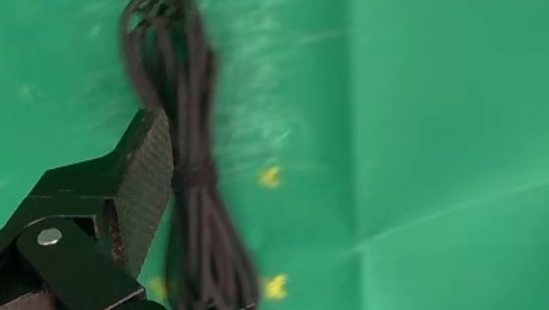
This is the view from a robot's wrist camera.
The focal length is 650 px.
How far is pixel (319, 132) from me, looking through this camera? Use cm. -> 33.1 centimeters or so.
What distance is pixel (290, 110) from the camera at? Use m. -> It's 0.331 meters away.
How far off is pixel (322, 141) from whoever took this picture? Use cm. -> It's about 33.2 centimeters away.
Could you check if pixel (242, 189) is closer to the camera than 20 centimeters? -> no
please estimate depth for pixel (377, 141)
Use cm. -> The camera is 32.8 centimeters from pixel (377, 141).
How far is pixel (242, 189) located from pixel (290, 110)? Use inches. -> approx 1.9 inches
